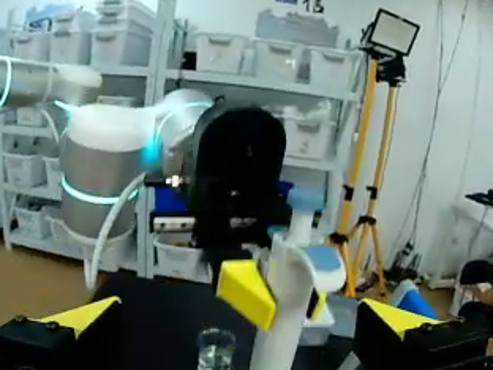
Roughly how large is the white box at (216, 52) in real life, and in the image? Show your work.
Physical size ≈ 25.6 cm
Endpoints: (196, 50), (242, 55)
Size in the image = sqrt((242 - 196)^2 + (55 - 50)^2) = 46 px
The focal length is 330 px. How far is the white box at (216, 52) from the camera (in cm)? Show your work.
Distance from the camera = focal length * physical size / size in the image = 330 * 25.6 / 46 = 183.7 cm
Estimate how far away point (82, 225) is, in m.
0.366
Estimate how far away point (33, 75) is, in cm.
54.0
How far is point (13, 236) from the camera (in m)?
2.110
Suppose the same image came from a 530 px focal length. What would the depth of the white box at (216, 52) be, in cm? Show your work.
Distance from the camera = focal length * physical size / size in the image = 530 * 25.6 / 46 = 295.0 cm
